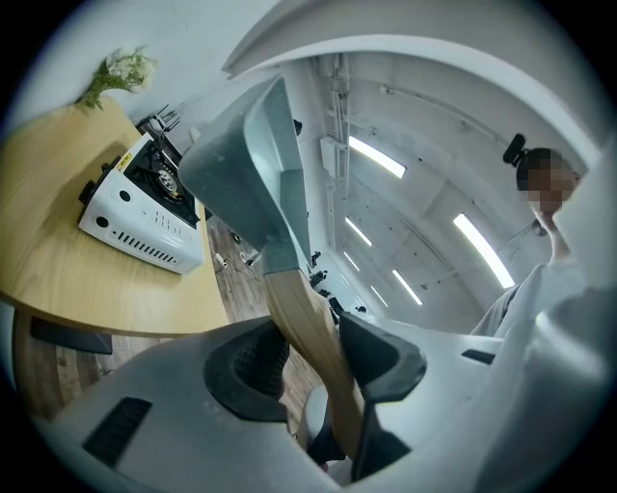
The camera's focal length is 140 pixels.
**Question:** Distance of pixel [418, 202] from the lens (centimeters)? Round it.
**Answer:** Roughly 245 centimeters

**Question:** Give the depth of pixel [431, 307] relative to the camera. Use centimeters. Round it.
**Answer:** Roughly 369 centimeters

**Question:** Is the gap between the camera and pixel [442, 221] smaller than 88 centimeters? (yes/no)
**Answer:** No

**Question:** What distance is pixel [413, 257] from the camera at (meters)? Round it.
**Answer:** Roughly 3.65 meters

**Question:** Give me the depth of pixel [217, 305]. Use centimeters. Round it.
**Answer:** Roughly 36 centimeters

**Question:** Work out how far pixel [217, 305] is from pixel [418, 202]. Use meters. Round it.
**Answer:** Roughly 3.36 meters

